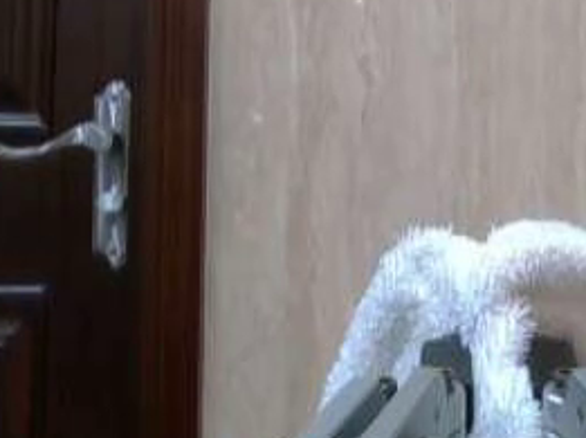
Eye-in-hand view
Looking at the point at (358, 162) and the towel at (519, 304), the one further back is the point at (358, 162).
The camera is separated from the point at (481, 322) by nineteen centimetres.
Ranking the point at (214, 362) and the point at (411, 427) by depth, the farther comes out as the point at (214, 362).
